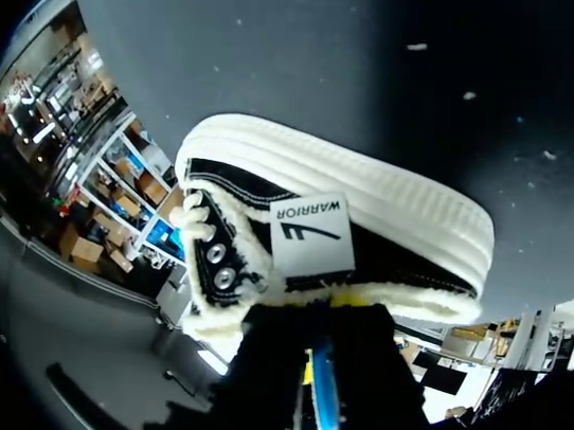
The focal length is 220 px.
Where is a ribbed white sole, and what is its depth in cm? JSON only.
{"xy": [398, 203], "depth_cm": 9.4}
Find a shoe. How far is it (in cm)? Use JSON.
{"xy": [422, 235], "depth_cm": 8.6}
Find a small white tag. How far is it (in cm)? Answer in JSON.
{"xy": [311, 237], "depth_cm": 9.5}
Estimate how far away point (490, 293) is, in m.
0.14
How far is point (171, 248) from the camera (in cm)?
292.1
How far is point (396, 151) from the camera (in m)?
0.10
